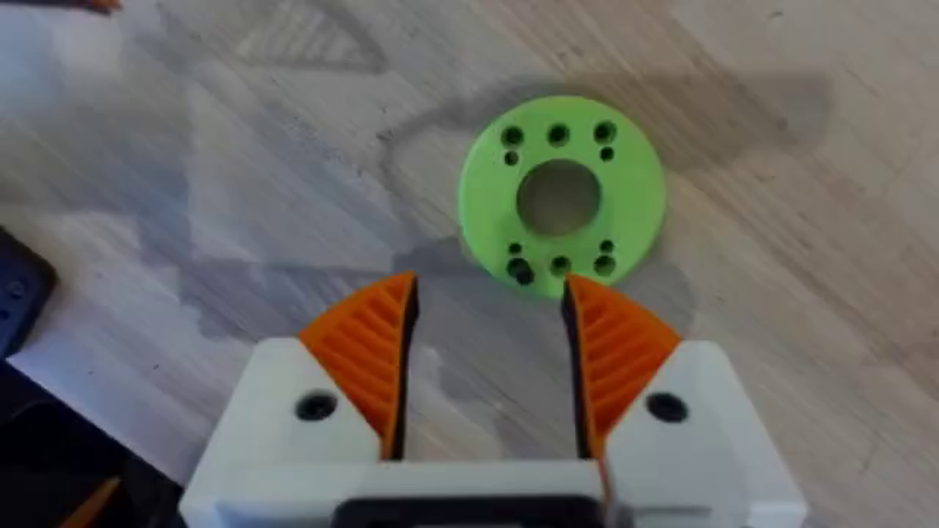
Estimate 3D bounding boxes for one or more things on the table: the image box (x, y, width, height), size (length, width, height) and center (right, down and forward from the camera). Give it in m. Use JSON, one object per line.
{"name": "green round plastic disc", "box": [459, 97, 207, 201], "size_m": [0.086, 0.082, 0.021], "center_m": [0.039, -0.031, 0.239]}

